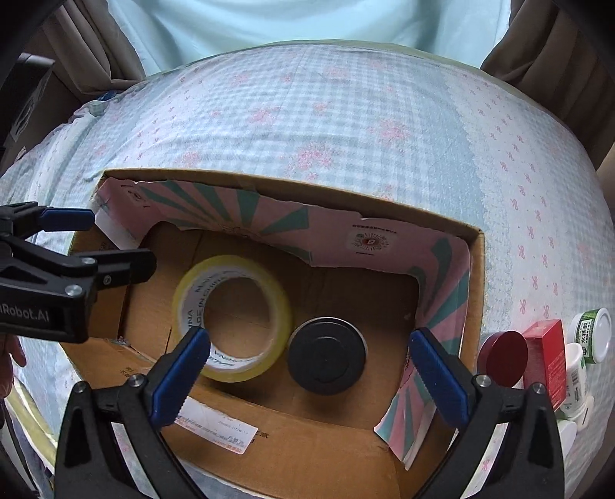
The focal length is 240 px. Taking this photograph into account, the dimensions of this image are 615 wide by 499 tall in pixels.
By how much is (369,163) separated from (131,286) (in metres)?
0.303

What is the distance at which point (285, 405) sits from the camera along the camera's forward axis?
0.569 feet

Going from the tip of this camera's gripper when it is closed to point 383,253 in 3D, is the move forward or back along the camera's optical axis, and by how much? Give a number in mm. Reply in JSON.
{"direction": "forward", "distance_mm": 27}

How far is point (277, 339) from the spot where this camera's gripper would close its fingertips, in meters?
0.036

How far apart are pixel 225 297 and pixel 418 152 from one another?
0.844 feet

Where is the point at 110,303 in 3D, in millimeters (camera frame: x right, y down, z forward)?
(-215, 43, 187)

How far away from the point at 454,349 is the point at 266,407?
6.17 inches

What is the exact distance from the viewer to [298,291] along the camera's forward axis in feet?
0.647

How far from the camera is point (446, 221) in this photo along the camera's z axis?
10.6 cm

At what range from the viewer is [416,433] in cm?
9.6

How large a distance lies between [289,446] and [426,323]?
0.126 meters

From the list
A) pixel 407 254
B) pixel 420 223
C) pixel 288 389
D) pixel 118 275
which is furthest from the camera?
pixel 288 389

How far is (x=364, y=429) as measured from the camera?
15.1cm

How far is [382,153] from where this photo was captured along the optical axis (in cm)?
23.1

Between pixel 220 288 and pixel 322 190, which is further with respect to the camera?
pixel 220 288

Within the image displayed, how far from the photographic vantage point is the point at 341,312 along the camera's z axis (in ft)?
0.618

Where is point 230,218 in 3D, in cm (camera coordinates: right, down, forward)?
(-6.0, -3.6, 17.6)

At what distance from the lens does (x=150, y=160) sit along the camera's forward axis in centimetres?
28.4

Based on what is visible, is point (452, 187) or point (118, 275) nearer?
point (118, 275)

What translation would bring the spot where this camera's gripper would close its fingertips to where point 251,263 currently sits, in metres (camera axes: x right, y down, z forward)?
(-0.042, -0.036, 0.042)

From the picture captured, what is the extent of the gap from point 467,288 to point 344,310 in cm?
10.5

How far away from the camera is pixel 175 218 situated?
0.670 ft

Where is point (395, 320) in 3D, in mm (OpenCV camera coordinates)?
(72, 47, 181)

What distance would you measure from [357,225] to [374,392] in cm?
13.5

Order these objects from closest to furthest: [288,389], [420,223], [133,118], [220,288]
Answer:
[420,223]
[288,389]
[220,288]
[133,118]

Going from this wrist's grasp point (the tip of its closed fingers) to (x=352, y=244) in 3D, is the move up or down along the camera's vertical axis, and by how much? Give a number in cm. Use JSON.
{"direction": "up", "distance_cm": 4.9}
